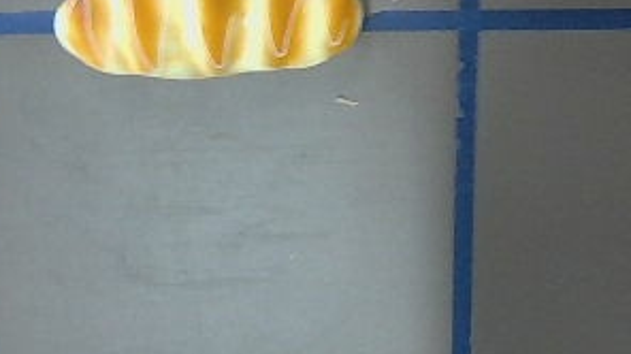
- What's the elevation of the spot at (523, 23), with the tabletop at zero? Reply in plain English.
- Its height is 0.0 inches.
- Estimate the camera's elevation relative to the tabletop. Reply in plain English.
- The camera is at 18.2 inches.
